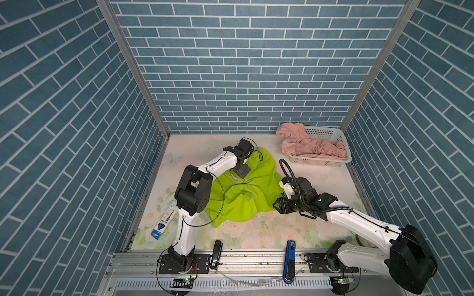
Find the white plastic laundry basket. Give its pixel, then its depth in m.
(335, 135), 1.149 m
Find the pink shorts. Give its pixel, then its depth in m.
(294, 141), 1.102 m
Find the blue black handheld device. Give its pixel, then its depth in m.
(289, 267), 0.722 m
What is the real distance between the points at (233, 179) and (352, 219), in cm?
60.4
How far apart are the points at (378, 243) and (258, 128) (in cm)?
92.8
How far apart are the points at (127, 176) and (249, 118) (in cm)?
75.3
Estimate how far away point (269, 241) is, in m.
0.811
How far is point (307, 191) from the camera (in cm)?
65.1
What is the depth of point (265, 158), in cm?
109.6
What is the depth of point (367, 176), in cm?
99.5
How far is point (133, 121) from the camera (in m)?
0.935
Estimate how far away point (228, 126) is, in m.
1.240
